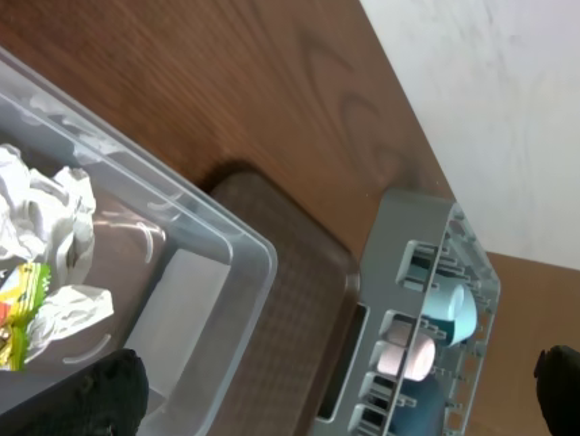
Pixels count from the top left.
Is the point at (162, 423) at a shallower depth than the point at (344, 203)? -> yes
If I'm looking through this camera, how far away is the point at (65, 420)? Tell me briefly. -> About 7.3 centimetres.
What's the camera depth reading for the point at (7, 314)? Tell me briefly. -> I'd estimate 21.6 centimetres.
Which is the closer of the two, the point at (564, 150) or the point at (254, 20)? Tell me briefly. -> The point at (254, 20) is nearer the lens.
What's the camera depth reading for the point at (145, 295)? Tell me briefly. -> It's roughly 32.7 centimetres from the lens.
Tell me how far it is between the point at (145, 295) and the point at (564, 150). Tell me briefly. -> I get 58.6 centimetres.
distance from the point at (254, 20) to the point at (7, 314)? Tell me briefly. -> Roughly 28.2 centimetres in a straight line.
